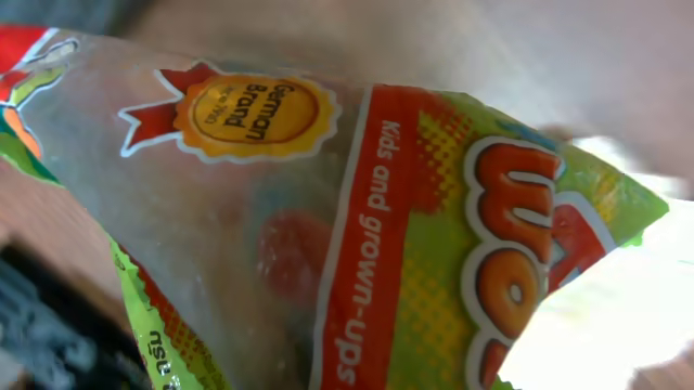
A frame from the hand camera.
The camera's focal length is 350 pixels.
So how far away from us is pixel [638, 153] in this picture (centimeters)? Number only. 20.8
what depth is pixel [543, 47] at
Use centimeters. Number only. 19.8
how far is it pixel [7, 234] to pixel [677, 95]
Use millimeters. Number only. 486
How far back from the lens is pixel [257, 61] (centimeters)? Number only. 22.1
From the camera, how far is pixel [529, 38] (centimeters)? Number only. 19.8
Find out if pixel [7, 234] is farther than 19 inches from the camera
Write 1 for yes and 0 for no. 0
